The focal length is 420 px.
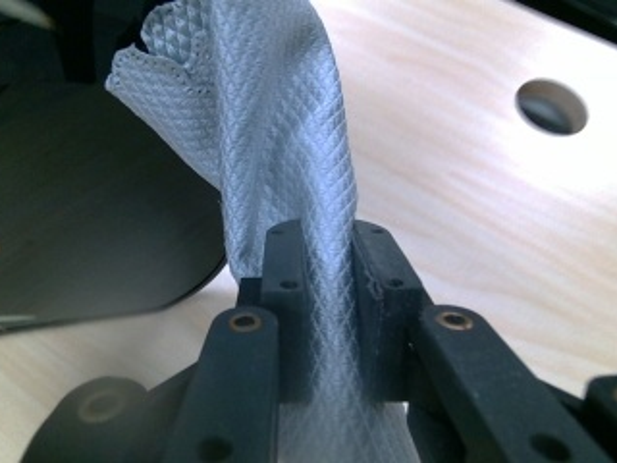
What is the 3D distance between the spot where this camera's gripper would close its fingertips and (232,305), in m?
0.118

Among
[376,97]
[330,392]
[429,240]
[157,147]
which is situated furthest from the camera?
[376,97]

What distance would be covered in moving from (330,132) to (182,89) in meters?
0.037

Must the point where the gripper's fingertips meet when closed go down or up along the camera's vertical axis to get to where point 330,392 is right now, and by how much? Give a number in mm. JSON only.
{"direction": "down", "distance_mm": 26}

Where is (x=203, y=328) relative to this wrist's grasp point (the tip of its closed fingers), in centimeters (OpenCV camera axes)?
(-5.7, 4.3, 10.0)

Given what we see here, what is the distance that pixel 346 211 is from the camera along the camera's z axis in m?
0.099

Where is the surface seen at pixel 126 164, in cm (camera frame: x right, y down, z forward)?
(-5.6, -2.0, 12.6)

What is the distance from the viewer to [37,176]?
4.82 inches

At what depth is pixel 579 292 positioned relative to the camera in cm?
24.2

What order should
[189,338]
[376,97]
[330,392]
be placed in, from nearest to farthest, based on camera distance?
[330,392]
[189,338]
[376,97]

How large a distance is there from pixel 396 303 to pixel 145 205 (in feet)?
0.333

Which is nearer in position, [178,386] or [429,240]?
[178,386]

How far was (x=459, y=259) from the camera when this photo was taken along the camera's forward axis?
0.243 metres

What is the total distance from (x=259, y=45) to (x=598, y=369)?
237mm

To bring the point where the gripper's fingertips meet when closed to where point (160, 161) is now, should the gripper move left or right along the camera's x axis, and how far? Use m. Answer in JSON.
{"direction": "left", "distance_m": 0.043}

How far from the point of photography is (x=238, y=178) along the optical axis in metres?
0.107

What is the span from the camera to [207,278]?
0.634ft

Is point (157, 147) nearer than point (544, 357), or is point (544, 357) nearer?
point (157, 147)

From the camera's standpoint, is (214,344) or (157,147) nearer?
(214,344)

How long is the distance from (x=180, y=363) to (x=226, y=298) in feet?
0.130

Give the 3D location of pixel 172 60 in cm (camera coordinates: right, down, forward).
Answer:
(-3.1, -3.9, 9.3)

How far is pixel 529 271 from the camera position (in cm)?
24.4

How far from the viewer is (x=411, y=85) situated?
0.295m

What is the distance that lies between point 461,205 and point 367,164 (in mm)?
62

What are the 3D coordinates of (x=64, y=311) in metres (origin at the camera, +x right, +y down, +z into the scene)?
(-0.116, 0.038, 0.193)

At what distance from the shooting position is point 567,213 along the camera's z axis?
0.865 ft

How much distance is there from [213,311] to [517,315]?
0.164 m
